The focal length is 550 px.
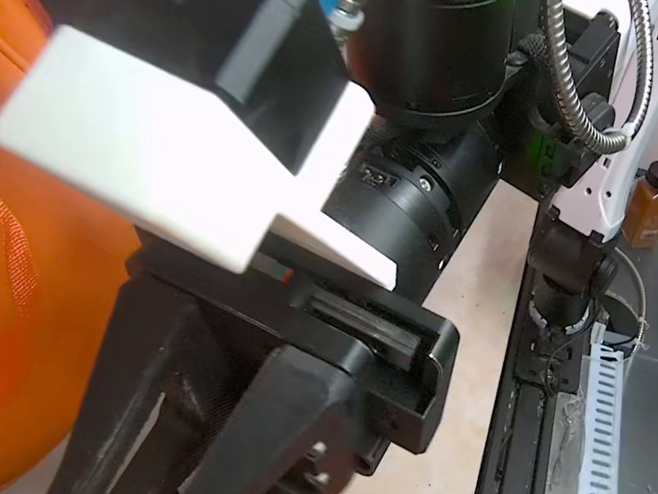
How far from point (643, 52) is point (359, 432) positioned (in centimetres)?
21.3

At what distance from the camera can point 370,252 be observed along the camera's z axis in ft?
0.506

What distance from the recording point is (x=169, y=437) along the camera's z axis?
16.6 centimetres

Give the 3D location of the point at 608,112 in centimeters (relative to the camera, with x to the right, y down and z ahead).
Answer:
(12.1, -5.7, 22.2)

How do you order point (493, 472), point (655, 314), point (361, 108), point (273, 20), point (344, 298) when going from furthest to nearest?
point (655, 314), point (493, 472), point (344, 298), point (361, 108), point (273, 20)

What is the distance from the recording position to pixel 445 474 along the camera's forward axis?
492 millimetres

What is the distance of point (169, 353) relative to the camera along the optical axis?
0.158m

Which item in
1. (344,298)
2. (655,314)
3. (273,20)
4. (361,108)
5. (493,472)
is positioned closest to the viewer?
(273,20)

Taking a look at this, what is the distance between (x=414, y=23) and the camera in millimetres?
162

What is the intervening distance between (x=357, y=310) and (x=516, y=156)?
9.9cm

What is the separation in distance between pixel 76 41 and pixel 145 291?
77 millimetres

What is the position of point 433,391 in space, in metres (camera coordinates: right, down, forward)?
(0.031, 0.040, 0.161)

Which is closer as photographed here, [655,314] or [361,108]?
[361,108]

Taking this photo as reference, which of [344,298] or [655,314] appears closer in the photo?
[344,298]

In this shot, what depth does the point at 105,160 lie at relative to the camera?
0.099m

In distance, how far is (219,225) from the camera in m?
0.099

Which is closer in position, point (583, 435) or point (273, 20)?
point (273, 20)

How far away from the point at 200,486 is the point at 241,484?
10 mm

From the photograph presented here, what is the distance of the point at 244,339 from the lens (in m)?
0.164

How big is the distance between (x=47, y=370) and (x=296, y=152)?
279 millimetres

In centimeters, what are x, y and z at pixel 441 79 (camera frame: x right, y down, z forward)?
(3.6, -4.9, 17.2)

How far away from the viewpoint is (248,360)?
0.171m

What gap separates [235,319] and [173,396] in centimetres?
2.5
